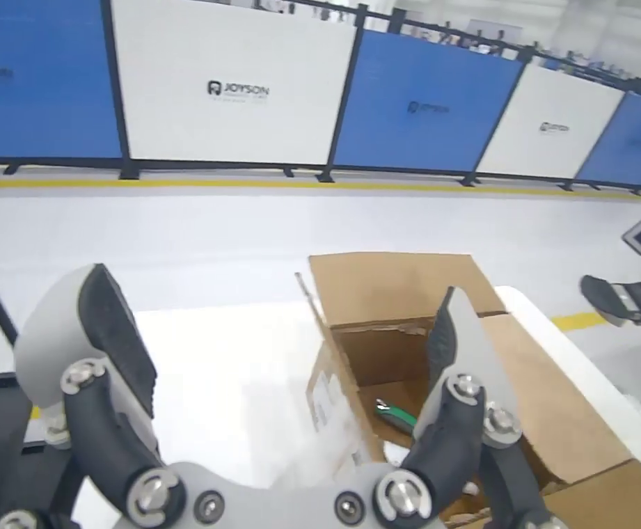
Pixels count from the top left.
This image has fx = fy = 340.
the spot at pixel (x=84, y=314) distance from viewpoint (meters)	0.07
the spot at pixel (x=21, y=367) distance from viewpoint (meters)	0.07
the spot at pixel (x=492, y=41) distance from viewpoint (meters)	2.50
